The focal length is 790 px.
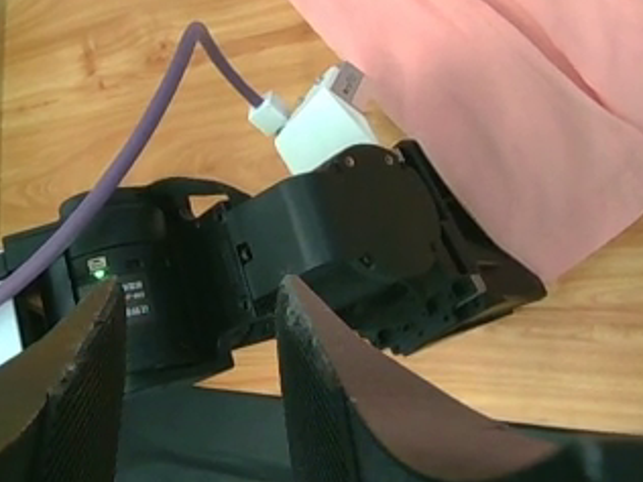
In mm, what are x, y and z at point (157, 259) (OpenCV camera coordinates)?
(-67, 7, 316)

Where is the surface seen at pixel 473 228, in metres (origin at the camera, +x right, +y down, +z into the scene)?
(0.081, -0.007, 0.447)

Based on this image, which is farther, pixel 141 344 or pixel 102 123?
pixel 102 123

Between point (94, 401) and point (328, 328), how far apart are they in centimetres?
3.5

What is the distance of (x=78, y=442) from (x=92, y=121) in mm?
640

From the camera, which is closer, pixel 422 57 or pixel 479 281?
pixel 479 281

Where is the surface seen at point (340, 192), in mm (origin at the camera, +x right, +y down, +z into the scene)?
(6, -18, 296)

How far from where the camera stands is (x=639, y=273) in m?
0.466

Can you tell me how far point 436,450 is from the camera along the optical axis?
0.075 m

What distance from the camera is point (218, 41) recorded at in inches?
24.29

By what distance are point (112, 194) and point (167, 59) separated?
359 millimetres

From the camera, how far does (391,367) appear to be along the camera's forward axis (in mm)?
103

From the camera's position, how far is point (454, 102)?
517 mm

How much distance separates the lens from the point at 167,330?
1.008 feet

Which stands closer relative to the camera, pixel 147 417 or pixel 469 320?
pixel 469 320

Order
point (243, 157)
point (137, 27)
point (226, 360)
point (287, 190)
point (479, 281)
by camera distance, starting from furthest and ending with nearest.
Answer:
point (137, 27)
point (243, 157)
point (479, 281)
point (226, 360)
point (287, 190)

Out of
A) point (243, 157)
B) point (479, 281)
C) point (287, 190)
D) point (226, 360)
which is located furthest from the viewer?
point (243, 157)

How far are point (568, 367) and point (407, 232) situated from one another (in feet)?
0.717

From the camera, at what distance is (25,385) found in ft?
0.295

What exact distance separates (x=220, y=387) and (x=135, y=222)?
32.2cm

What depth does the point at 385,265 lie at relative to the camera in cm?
29.8

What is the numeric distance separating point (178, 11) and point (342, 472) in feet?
2.009

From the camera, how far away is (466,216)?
44.8 centimetres
